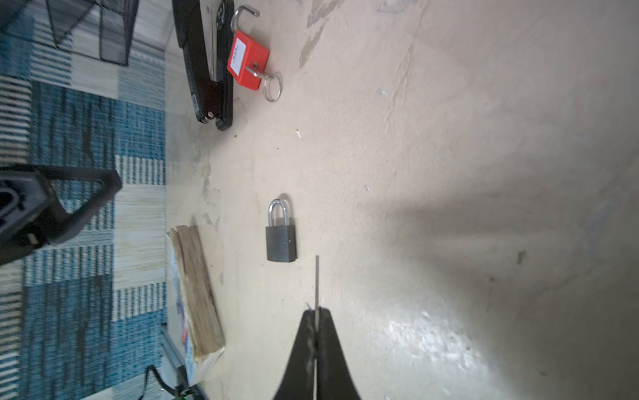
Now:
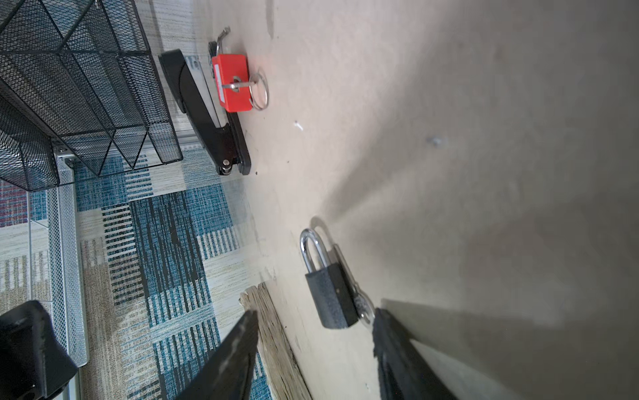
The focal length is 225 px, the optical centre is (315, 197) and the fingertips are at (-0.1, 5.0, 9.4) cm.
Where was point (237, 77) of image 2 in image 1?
[256, 63]
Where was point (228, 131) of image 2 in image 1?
[219, 88]
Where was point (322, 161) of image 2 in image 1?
[307, 164]
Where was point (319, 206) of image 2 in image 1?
[293, 189]
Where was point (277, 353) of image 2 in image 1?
[197, 284]
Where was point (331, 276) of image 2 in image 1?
[288, 231]
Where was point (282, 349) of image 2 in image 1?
[201, 282]
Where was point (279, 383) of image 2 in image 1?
[194, 306]
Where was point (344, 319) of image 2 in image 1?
[288, 257]
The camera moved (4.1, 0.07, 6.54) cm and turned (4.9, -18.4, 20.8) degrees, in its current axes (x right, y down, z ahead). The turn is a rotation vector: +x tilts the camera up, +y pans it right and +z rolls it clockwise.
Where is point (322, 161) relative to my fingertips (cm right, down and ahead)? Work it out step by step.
Match in image 1: (307, 164)
Lens distortion: small
With the camera's turn undone = (307, 164) rotated by (-4.9, 18.4, -20.8) degrees = (371, 174)
Shift in x = 371 - 322 = 49 px
Pixels from centre = 371 - 315 = 56 px
Depth = (focal length * move right - pixels from centre * move ahead) / shift = (225 * 4.1 - 56 * 6.54) / 49 = (922.5 - 366.24) / 49 = 556.26 / 49 = 11.4 cm
Right of the camera = (x - centre x) * depth / focal length = (322 - 315) * 11.4 / 225 = 0.4 cm
Down from the camera = (y - centre y) * depth / focal length = (161 - 197) * 11.4 / 225 = -1.8 cm
Offset = (right, down, depth) - fingertips = (0.4, -1.8, 11.4) - (-0.1, 5.0, 9.4) = (0.5, -6.8, 2.0) cm
Between the fingers? no
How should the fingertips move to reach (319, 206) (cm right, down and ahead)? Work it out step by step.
Match in image 1: (293, 189)
Lens distortion: small
With the camera's turn undone = (293, 189) rotated by (-4.9, 18.4, -20.8) degrees = (367, 203)
Shift in x = 367 - 319 = 48 px
Pixels from centre = 367 - 315 = 52 px
Depth = (focal length * move right - pixels from centre * move ahead) / shift = (225 * 4.1 - 52 * 6.54) / 48 = (922.5 - 340.08) / 48 = 582.42 / 48 = 12.1 cm
Right of the camera = (x - centre x) * depth / focal length = (319 - 315) * 12.1 / 225 = 0.2 cm
Down from the camera = (y - centre y) * depth / focal length = (206 - 197) * 12.1 / 225 = 0.5 cm
Offset = (right, down, depth) - fingertips = (0.2, 0.5, 12.1) - (-0.1, 5.0, 9.4) = (0.3, -4.5, 2.7) cm
Between the fingers? no
